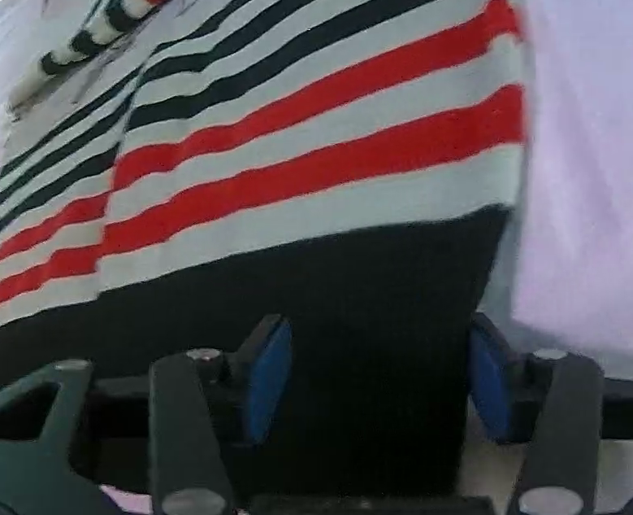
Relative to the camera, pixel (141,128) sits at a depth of 12 inches.
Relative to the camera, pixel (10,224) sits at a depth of 15 inches.
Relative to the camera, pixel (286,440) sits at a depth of 6 inches.
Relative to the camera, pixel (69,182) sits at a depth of 14 inches.
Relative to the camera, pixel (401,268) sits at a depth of 7 inches.
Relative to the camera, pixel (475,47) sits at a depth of 7 inches.
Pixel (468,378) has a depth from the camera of 5 inches.
